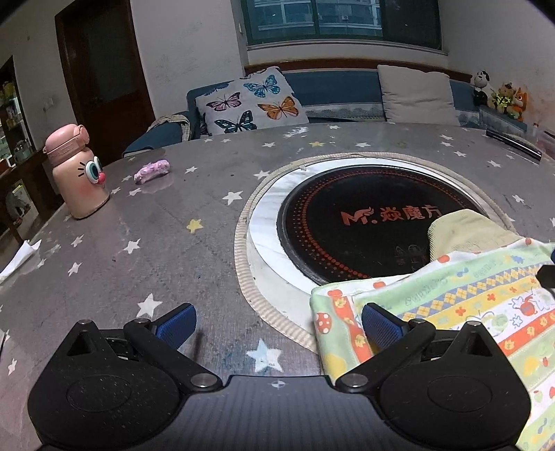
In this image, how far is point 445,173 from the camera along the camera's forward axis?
11.91 inches

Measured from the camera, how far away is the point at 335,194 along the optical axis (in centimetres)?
28.5

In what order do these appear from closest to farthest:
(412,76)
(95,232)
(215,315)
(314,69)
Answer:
1. (215,315)
2. (95,232)
3. (412,76)
4. (314,69)

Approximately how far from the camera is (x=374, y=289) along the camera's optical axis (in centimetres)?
15.6

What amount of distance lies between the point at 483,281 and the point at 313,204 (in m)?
0.187

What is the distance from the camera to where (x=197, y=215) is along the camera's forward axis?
28.1cm

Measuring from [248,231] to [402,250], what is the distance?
14.4 centimetres

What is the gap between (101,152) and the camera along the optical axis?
6.556ft

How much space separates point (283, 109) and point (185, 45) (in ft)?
3.227

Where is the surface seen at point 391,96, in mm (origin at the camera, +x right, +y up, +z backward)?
(772, 1020, -1446)

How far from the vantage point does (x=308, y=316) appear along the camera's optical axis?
16.9cm

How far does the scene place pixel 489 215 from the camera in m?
0.225

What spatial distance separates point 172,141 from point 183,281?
1.422m

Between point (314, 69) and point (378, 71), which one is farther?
point (314, 69)

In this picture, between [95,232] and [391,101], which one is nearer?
[95,232]

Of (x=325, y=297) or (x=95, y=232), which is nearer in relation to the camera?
(x=325, y=297)

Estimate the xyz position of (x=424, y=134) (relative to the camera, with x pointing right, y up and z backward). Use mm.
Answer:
(288, 218, -422)

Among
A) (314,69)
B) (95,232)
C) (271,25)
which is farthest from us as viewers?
(271,25)

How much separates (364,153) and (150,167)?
1.127ft

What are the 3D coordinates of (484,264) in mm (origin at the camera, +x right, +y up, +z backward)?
(153, -15, -148)

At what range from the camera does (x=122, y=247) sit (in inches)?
9.97

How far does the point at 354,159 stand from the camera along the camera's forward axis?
0.350 m

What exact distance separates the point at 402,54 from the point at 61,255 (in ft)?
9.429
